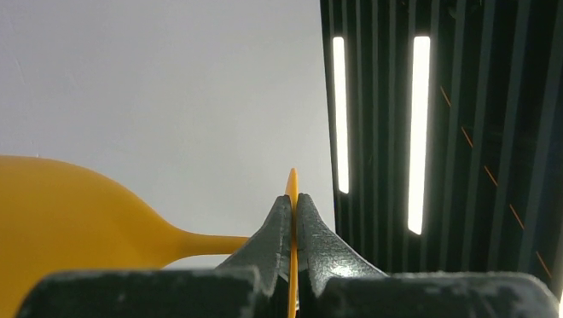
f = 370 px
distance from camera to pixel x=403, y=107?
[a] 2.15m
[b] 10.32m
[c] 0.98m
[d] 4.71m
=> a
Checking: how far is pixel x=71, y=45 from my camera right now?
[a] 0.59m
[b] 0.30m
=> a
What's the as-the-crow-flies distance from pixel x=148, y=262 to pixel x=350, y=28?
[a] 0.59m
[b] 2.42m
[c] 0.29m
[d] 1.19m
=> b
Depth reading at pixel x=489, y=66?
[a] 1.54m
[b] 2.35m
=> a
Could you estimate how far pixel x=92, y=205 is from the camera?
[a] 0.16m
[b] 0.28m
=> a
